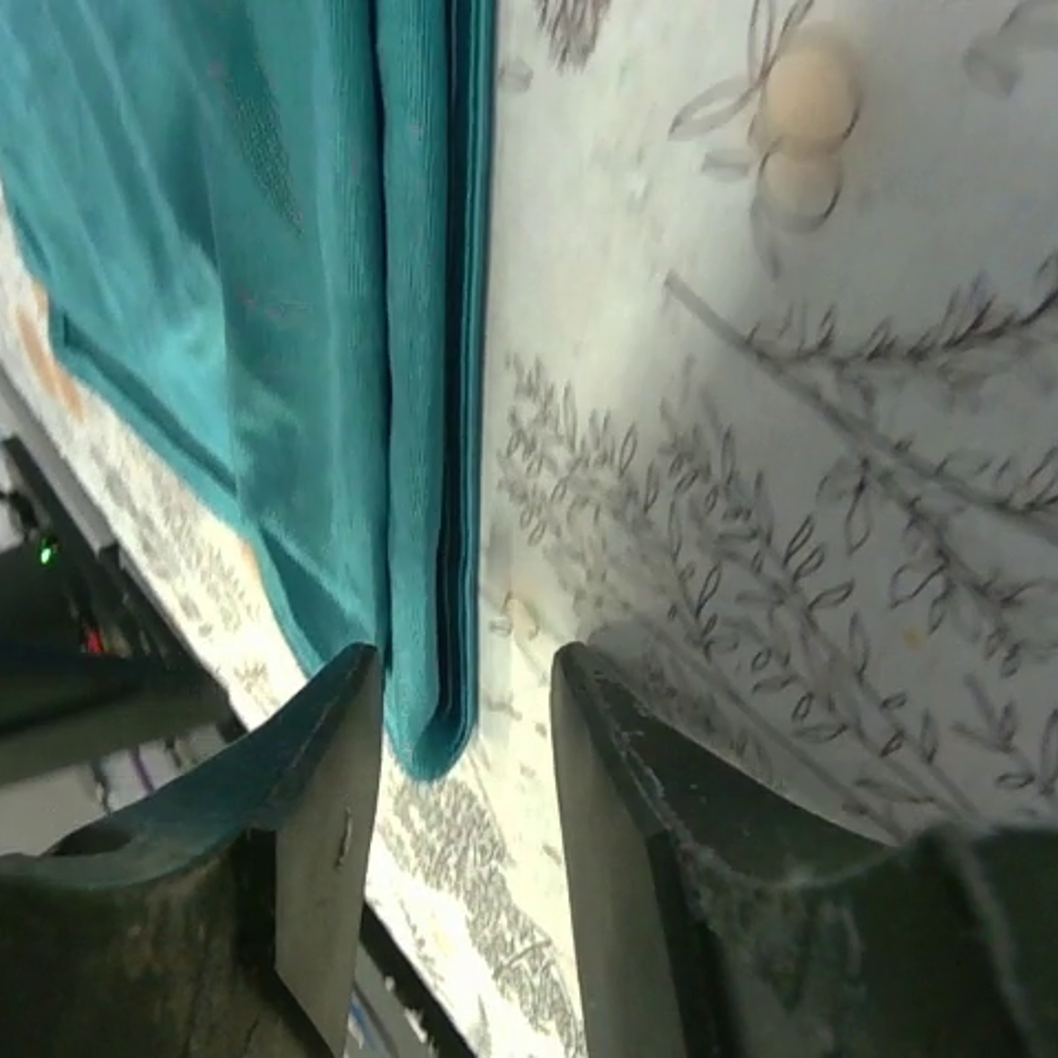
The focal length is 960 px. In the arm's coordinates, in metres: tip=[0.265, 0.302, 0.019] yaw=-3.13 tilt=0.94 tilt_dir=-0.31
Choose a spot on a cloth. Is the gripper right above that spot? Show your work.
Cloth: at (232, 159)
Going straight down, the gripper lands at: (536, 620)
Error right in the image ≈ -0.071 m
Error up in the image ≈ 0.061 m
Image right, in the arm's axes = (cos(yaw), sin(yaw)) = (cos(-3.13), sin(-3.13)) = (-1.000, -0.012)
Image up, in the arm's axes = (-sin(yaw), cos(yaw)) = (0.012, -1.000)
Move = error right × image right + error up × image up = -0.071 × (-1.000, -0.012) + 0.061 × (0.012, -1.000) = (0.072, -0.060) m
Target = tip + move = (0.265, 0.302) + (0.072, -0.060) = (0.337, 0.242) m
Distance to move = √(0.072² + (-0.060)²) = 0.094 m
Lined up (within 0.02 m)? 0.094 ≥ 0.02, so no
